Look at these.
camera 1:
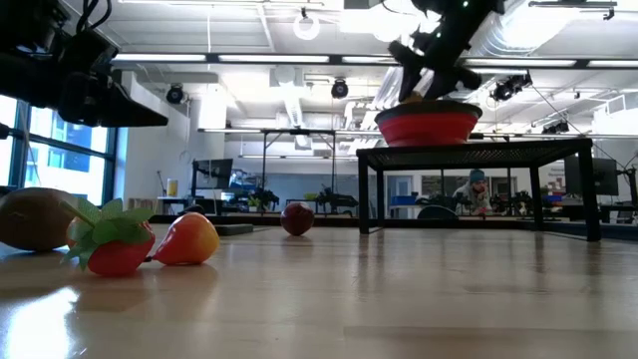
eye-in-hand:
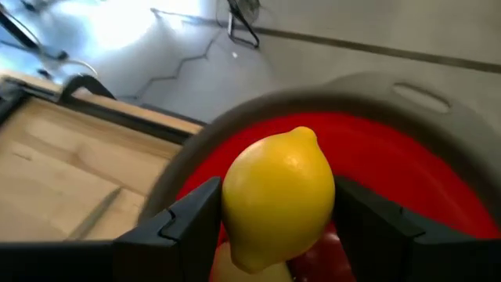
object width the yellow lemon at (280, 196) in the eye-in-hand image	4.2 cm
